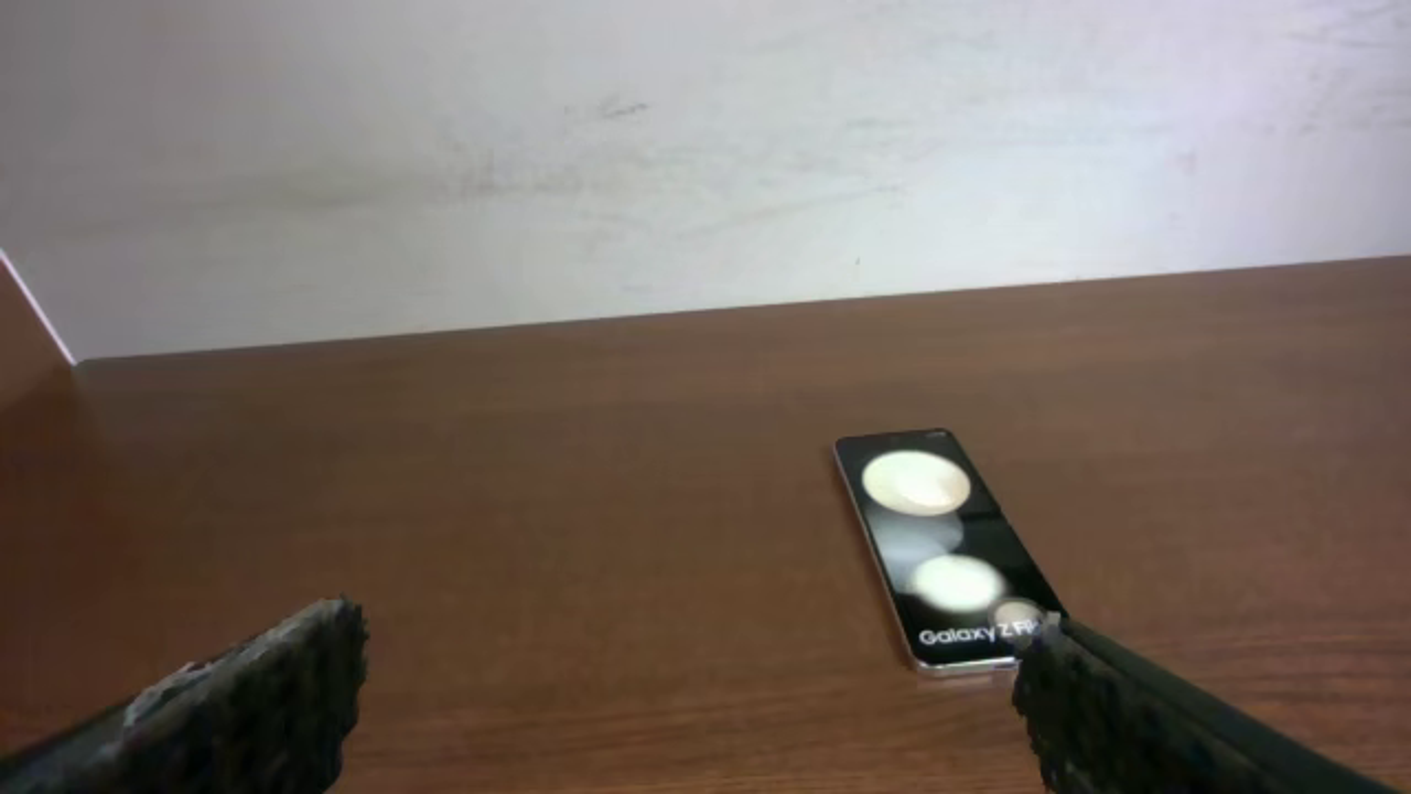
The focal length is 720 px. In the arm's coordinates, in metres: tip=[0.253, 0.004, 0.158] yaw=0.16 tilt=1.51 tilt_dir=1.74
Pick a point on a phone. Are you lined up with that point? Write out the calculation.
Phone: at (966, 585)
Going straight down, the gripper lands: below the picture
Error right in the picture ≈ 0.103 m
Error up in the picture ≈ 0.173 m
Picture right, in the arm's axes = (cos(yaw), sin(yaw)) = (cos(0.16), sin(0.16)) = (0.987, 0.159)
Picture up, in the arm's axes = (-sin(yaw), cos(yaw)) = (-0.159, 0.987)
Move = error right × picture right + error up × picture up = 0.103 × (0.987, 0.159) + 0.173 × (-0.159, 0.987) = (0.074, 0.187) m
Target = tip + move = (0.253, 0.004) + (0.074, 0.187) = (0.327, 0.191) m
Distance to move = √(0.074² + 0.187²) = 0.201 m
Lined up (within 0.02 m)? 0.201 ≥ 0.02, so no
